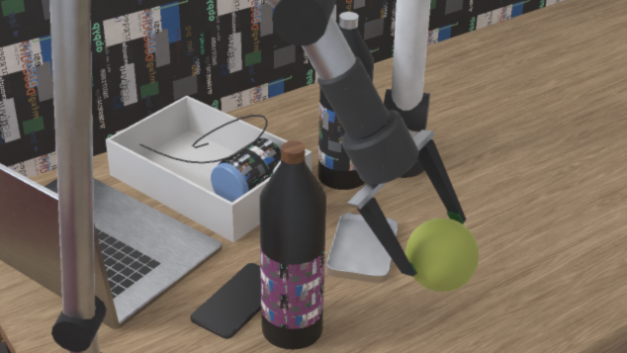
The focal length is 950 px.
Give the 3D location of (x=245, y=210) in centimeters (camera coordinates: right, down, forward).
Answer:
(-10.9, 5.4, 153.0)

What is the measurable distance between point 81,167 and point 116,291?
0.410m

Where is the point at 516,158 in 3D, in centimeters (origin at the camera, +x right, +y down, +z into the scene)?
(37.0, -3.3, 175.3)

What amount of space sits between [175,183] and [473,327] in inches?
21.01

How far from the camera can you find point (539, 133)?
182.5 centimetres

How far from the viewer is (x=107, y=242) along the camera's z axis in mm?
1510

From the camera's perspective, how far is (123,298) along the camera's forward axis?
1406mm

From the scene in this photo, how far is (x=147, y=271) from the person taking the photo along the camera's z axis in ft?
4.773

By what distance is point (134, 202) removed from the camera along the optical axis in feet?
5.257

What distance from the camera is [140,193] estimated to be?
1644 millimetres

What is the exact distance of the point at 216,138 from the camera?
5.802ft

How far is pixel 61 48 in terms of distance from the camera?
961 millimetres

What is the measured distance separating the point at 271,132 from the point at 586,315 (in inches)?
27.11

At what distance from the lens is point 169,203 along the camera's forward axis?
1.606m

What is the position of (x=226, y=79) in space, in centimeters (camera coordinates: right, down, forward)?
(-20.6, -23.0, 225.2)
